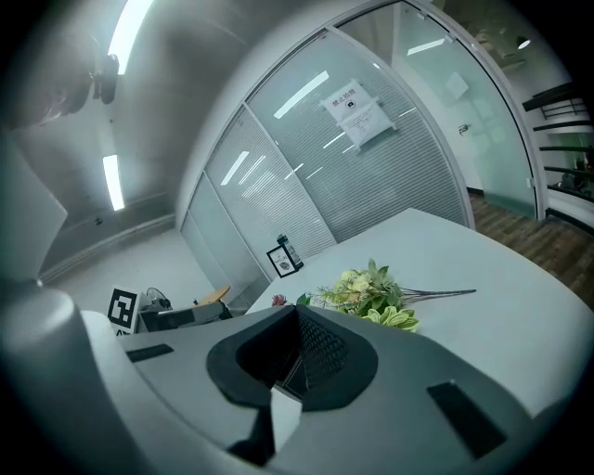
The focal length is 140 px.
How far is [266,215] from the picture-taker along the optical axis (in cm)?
147.6

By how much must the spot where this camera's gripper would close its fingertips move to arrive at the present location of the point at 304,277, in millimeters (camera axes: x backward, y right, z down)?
(-620, 52, 167)

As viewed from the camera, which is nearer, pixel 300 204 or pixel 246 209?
pixel 300 204

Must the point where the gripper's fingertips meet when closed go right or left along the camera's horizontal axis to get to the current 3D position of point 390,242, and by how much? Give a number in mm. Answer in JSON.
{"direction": "right", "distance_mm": 395}

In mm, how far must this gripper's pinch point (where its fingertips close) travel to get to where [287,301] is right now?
424

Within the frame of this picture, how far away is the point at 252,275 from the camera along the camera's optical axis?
6.610ft

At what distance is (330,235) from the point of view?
3.981 feet

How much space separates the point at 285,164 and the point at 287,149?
0.133m

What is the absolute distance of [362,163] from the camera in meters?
0.903

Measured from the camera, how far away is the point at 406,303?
24.2 cm

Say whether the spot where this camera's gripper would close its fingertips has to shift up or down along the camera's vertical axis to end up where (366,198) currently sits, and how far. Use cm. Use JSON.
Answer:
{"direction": "up", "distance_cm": 34.0}

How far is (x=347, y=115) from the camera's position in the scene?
798mm

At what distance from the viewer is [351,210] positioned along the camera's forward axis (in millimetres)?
1069

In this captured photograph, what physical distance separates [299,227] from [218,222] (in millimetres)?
1366

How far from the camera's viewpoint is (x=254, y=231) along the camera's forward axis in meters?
1.652

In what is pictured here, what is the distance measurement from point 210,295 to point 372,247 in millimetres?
2504

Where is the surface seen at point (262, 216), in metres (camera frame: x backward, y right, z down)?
(-1.510, -0.378, -0.220)

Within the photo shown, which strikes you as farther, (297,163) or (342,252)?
(297,163)

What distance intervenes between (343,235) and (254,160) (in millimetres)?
1145

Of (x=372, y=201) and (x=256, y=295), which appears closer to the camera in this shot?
(x=372, y=201)

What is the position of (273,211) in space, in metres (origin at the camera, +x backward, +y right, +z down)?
(-1.419, -0.239, -0.254)

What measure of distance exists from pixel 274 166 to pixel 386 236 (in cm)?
110.9

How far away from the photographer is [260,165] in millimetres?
1291

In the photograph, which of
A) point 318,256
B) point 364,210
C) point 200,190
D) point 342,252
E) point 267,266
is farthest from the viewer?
point 200,190

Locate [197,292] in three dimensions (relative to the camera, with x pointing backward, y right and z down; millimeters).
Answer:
(-2816, -2376, 1348)

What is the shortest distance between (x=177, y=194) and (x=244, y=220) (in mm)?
2106

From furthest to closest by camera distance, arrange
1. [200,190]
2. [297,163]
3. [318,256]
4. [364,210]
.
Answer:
[200,190], [297,163], [364,210], [318,256]
